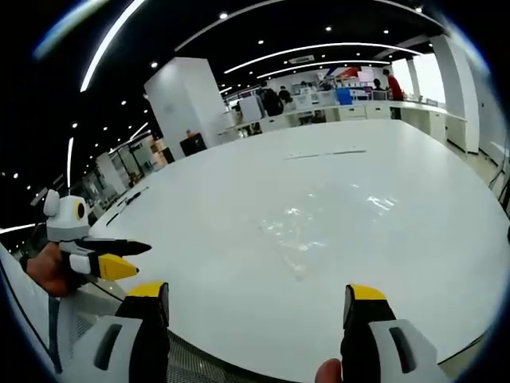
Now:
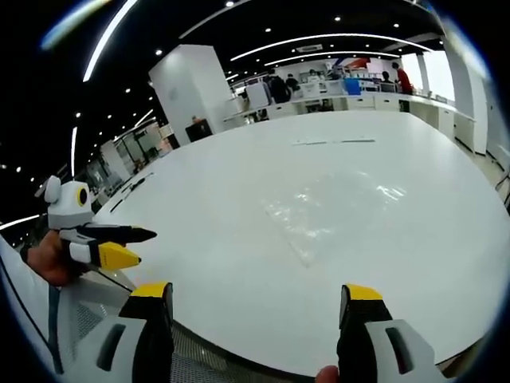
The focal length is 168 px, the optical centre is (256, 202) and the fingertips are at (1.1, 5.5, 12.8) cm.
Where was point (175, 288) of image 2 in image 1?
[171, 289]
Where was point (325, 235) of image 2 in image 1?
[317, 248]
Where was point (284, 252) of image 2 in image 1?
[277, 266]
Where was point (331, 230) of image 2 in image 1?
[323, 243]
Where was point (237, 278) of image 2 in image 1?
[231, 290]
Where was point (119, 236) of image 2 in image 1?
[116, 249]
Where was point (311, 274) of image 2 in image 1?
[305, 286]
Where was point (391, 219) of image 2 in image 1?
[383, 229]
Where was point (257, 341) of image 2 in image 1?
[253, 351]
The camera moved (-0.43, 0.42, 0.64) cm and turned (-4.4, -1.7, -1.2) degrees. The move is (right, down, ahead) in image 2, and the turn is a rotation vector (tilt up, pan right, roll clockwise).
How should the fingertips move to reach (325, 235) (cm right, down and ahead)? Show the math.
Match in image 1: (317, 248)
Lens distortion: small
With the camera's turn undone = (317, 248) rotated by (4.4, 1.7, 1.2) degrees = (321, 236)
Disparity in x = 321 - 325 = -4 px, too small to triangulate
Depth ~ 23.1 cm
Right of the camera ~ 10.1 cm
Down from the camera ~ 4.8 cm
From the fingertips = (right, down, depth) - fingertips = (10.1, 4.8, 23.1) - (1.1, 5.5, 12.8) = (9.0, -0.7, 10.3) cm
If I closed now, would that point be between the fingertips? no
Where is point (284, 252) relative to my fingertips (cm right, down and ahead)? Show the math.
Match in image 1: (277, 266)
Lens distortion: small
With the camera's turn undone = (277, 266) rotated by (4.4, 1.7, 1.2) degrees = (280, 252)
Disparity in x = 280 - 284 = -4 px, too small to triangulate
Depth ~ 23.2 cm
Right of the camera ~ 4.0 cm
Down from the camera ~ 7.1 cm
From the fingertips = (right, down, depth) - fingertips = (4.0, 7.1, 23.2) - (1.1, 5.5, 12.8) = (2.9, 1.6, 10.4) cm
If I closed now, would that point be between the fingertips? no
